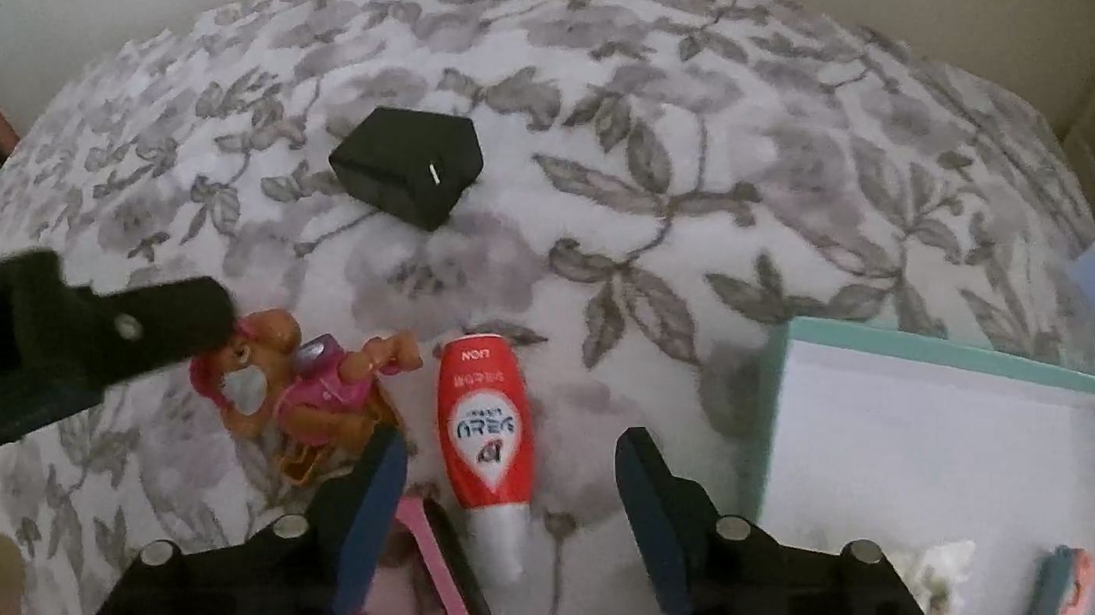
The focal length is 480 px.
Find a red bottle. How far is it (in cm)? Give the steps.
Position in the image: (482, 398)
Edge pixels: (445, 465), (532, 453)
Size in the image = sqrt((532 - 445)^2 + (465 - 453)^2) = 88 px
Real size: about 2.6 cm
Depth = focal length * real size / size in the image = 480 * 2.6 / 88 = 14.2 cm
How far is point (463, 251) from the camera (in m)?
0.186
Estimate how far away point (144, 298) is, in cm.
8.1
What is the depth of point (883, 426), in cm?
12.8
